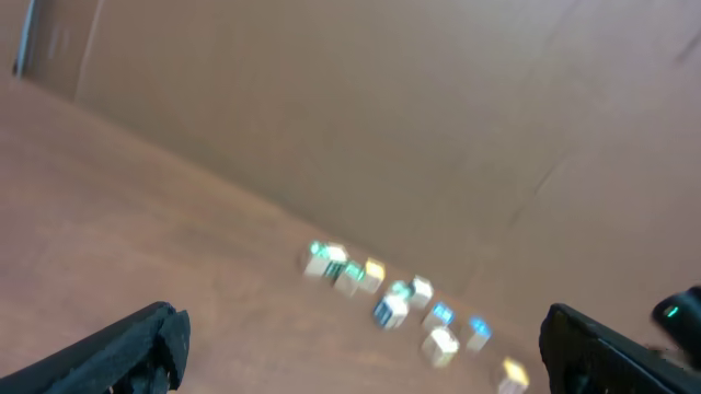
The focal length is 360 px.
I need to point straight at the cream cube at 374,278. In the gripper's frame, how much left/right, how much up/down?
Right 3.2 cm / down 26.3 cm.

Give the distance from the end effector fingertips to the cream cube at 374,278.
43.5 cm.

